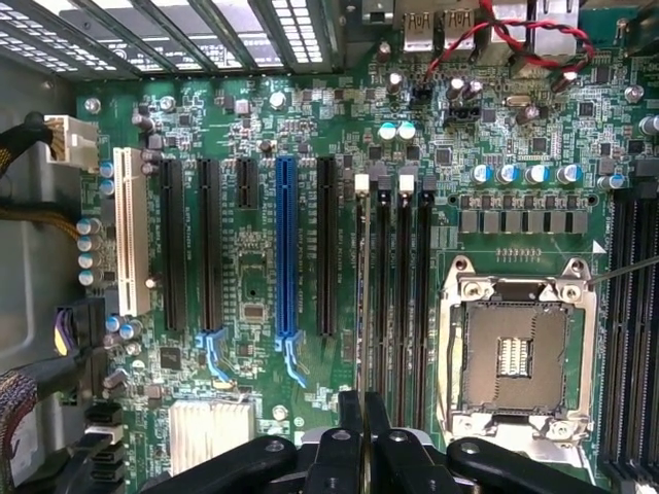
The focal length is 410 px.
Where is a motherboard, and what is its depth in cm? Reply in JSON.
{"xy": [301, 239], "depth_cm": 21.2}
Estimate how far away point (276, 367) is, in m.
0.220
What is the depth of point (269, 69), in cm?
20.2
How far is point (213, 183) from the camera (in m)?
0.208
